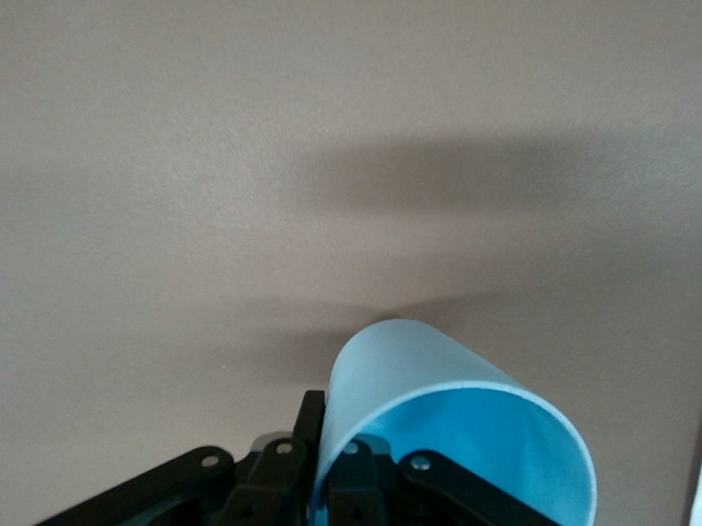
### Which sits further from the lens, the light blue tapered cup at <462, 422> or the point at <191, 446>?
The point at <191, 446> is the more distant one.

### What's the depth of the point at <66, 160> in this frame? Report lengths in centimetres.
Estimated at 19.7 centimetres.

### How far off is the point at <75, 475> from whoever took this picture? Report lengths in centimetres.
The point at <75, 475> sits about 23.2 centimetres away.

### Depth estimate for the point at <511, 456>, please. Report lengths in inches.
About 6.3 inches from the camera.

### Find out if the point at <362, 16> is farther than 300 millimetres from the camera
No

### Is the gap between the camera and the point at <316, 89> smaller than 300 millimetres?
Yes

